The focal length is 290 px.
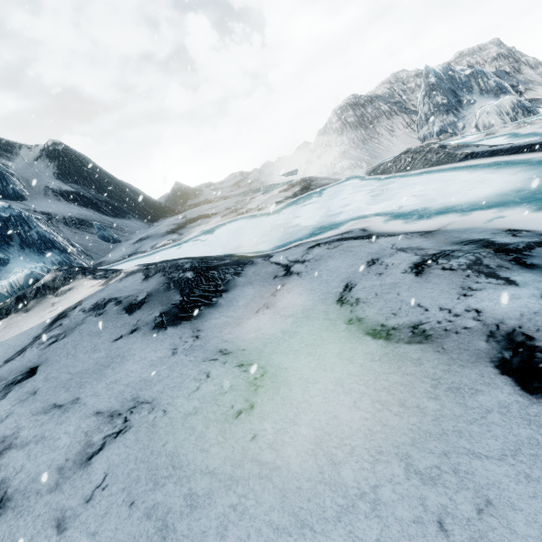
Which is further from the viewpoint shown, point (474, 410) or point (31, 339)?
point (31, 339)

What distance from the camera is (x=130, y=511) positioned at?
2.37 meters

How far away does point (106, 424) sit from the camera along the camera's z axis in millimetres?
3330

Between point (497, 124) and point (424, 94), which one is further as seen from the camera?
point (424, 94)

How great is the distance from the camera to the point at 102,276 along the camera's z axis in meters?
9.97

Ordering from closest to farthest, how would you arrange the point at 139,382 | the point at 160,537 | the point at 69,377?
1. the point at 160,537
2. the point at 139,382
3. the point at 69,377

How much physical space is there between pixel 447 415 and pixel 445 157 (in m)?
13.1

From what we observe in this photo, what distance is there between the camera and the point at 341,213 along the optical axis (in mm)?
11483

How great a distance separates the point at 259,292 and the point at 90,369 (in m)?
3.20

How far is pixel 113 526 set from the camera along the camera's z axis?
2292mm

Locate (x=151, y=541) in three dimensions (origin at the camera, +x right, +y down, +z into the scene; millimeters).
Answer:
(-865, 1957, 2133)

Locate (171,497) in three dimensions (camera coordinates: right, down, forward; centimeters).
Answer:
(-81, 184, 239)

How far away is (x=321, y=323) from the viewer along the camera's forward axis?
13.2 feet

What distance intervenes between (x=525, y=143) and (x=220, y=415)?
13095 mm

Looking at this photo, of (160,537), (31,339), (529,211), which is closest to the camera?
(160,537)

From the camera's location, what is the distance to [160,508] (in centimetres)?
233

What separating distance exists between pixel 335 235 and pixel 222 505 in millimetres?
6677

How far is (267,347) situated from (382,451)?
1947mm

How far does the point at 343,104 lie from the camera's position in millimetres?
23439

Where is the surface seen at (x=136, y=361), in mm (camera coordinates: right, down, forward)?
(-2096, 1408, 4532)

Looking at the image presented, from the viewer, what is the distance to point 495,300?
3.09 meters

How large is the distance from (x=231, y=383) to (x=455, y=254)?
3556mm
